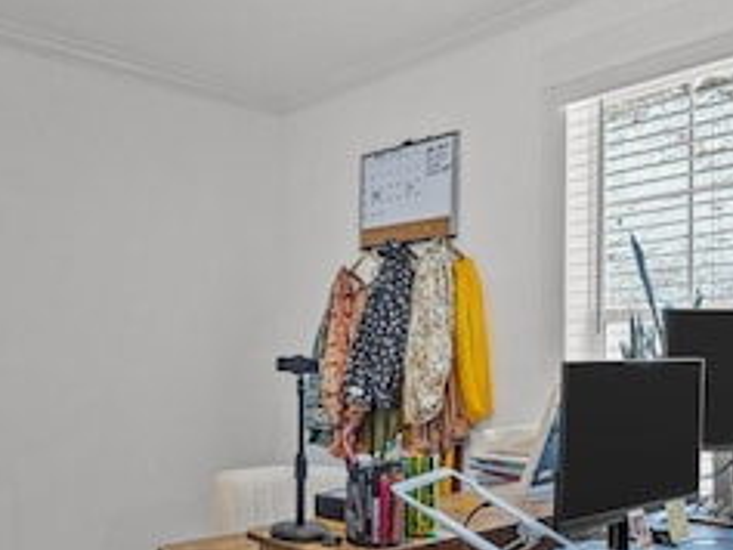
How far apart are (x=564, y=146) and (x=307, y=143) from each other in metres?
1.43

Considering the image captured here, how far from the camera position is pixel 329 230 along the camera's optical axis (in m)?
3.89

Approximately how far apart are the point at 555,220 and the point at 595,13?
71 centimetres

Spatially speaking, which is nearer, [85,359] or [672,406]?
[672,406]

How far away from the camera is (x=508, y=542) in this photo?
177cm

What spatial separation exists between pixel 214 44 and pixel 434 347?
5.05 ft

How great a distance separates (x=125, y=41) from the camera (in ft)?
10.6

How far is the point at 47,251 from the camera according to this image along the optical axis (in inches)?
125

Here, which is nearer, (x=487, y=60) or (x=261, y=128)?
(x=487, y=60)

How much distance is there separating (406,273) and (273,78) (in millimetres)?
1139

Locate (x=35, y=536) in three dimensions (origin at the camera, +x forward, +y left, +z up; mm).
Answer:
(3001, 1368, -1078)

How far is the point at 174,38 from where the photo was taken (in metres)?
3.24

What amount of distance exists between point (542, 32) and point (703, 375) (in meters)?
1.60

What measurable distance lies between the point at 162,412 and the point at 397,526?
7.29 feet

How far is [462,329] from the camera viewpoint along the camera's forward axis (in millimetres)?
3214

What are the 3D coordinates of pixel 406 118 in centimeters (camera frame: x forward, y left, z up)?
(359, -14, 66)

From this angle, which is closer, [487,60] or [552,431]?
[552,431]

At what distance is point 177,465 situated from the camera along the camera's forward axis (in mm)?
3549

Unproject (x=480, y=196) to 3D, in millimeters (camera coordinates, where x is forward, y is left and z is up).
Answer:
(3285, -419, 292)

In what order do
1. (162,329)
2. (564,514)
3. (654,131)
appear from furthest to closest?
(162,329), (654,131), (564,514)

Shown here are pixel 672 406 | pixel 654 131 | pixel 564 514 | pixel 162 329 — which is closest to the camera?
pixel 564 514

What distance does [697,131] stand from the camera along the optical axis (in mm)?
2796

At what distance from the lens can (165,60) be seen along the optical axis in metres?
3.45
